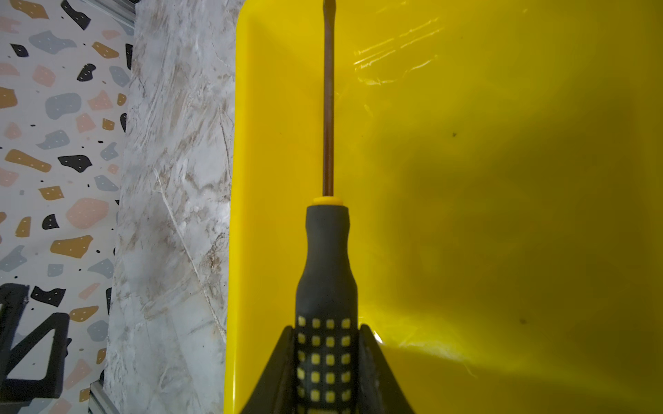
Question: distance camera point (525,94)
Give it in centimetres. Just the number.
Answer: 11

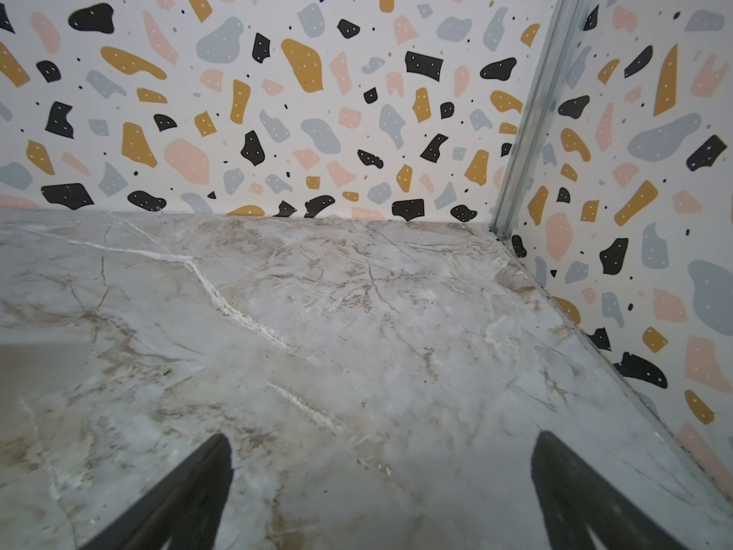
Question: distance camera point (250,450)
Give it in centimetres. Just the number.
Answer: 20

